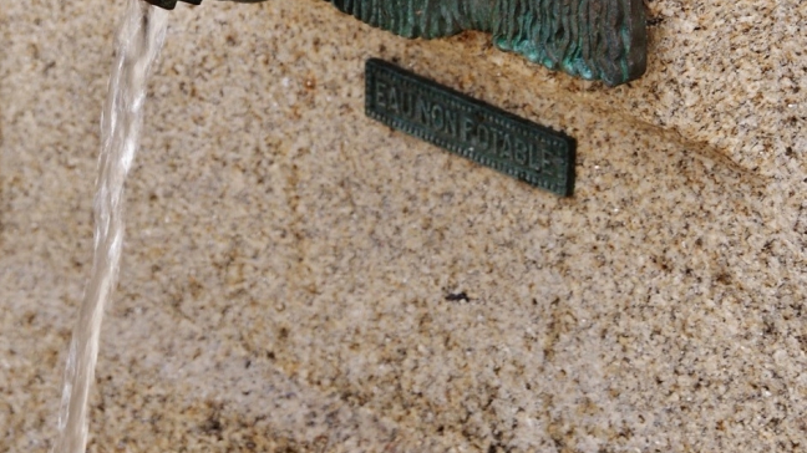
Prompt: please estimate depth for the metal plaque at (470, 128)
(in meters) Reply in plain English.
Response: Roughly 1.33 m.

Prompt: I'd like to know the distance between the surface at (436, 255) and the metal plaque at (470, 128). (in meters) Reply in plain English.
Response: Approximately 0.09 m.

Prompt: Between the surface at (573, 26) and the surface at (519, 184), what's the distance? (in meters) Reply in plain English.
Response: Estimated: 0.14 m.

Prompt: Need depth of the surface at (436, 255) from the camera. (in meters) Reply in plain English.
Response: Maybe 1.38 m.

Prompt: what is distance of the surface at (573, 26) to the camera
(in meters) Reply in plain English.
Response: The camera is 1.21 m from the surface at (573, 26).

